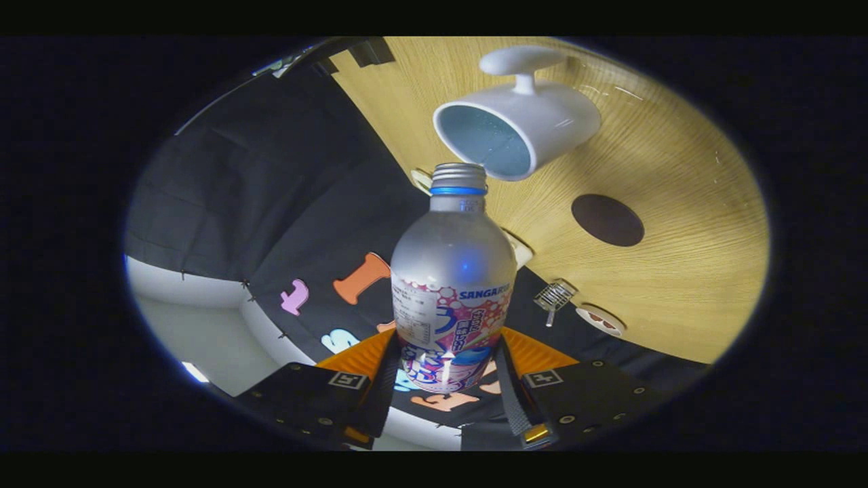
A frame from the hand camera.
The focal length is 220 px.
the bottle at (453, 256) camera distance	3.5 in
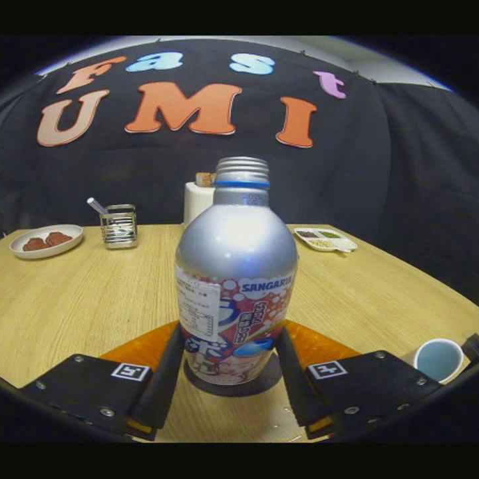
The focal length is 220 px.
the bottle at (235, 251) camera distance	3.7 in
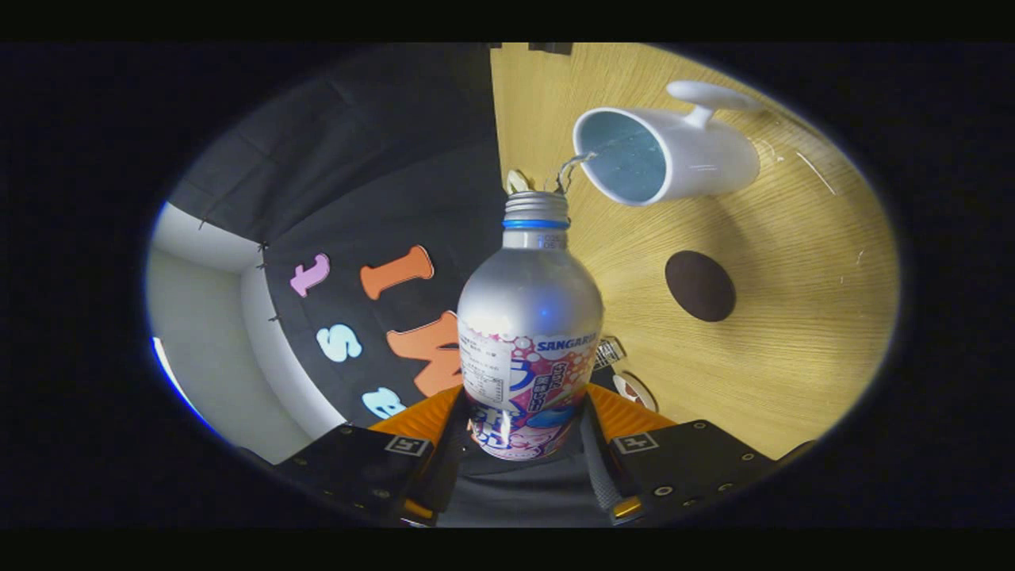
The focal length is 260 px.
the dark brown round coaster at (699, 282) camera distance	7.1 in
